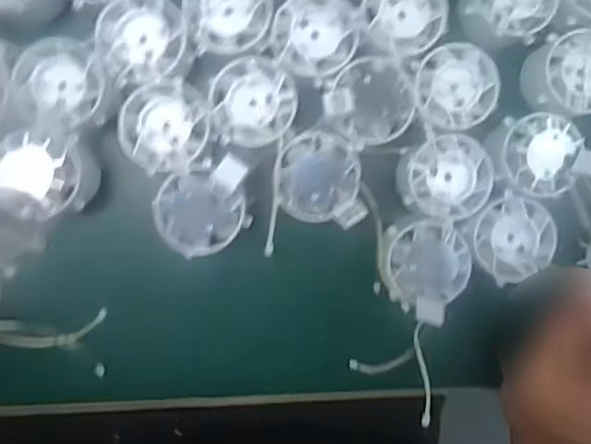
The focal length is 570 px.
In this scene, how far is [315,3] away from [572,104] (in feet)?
0.531

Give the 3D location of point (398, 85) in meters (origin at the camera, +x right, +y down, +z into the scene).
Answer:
(0.060, -0.078, 0.320)

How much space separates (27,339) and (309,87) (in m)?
0.220

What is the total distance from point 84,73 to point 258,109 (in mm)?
98

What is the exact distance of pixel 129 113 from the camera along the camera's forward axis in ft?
1.048

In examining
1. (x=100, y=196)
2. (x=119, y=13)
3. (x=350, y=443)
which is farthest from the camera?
(x=350, y=443)

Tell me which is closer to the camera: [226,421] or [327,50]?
[327,50]

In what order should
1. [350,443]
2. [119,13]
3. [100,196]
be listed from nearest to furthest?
[119,13]
[100,196]
[350,443]

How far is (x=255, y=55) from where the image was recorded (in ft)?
1.059

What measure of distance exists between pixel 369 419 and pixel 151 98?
320 mm

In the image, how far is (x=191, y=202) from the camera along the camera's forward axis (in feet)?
1.032

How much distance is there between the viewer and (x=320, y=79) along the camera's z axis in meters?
0.328

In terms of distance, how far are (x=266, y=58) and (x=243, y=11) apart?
0.094 ft

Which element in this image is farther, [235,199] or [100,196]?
[100,196]

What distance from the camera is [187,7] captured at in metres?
0.315

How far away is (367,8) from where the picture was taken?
1.049 feet

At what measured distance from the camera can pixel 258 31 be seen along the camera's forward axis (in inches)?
12.57

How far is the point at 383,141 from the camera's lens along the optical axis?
0.329 metres

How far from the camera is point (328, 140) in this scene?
0.319 metres

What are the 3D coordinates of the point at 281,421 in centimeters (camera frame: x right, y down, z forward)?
(-1.1, 16.6, 49.5)

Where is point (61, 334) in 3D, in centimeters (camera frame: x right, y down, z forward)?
(-13.5, 6.5, 34.6)

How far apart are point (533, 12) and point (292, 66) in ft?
0.475
